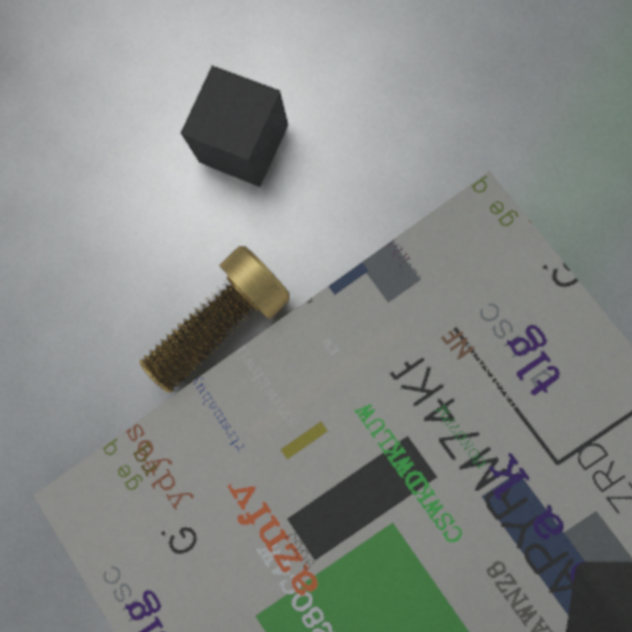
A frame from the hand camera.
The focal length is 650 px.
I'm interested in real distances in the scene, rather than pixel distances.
What is the Euclidean distance between the spot at pixel (140, 330) and the spot at pixel (279, 629)?
0.111 metres
Report the depth value at the bolt @ (216, 319).
0.208 metres
What's the camera's distance to the book @ (380, 501)?
0.205 metres
Can you estimate how far the book @ (380, 501) is from the bolt @ (216, 319)?
0.078 metres
How far back from the lens is the spot at pixel (140, 330)?
0.230 metres
What's the depth to the spot at pixel (498, 349)?
0.210 metres
Who's closer to the camera, the spot at pixel (384, 102) or the spot at pixel (279, 629)?
the spot at pixel (279, 629)
